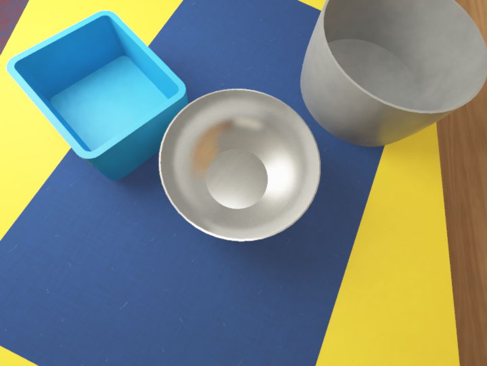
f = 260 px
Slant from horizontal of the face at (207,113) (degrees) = 69
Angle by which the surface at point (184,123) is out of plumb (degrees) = 12
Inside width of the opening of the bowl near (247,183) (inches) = 7.3
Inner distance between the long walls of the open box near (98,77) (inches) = 5.2
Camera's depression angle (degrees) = 72
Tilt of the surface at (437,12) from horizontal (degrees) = 89
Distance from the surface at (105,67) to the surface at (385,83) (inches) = 18.1
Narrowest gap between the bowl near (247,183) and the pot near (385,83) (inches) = 2.4
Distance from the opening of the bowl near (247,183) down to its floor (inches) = 2.9
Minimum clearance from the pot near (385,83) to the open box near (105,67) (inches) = 7.0
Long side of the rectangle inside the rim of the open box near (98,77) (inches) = 6.0
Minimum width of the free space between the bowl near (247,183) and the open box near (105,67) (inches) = 0.5
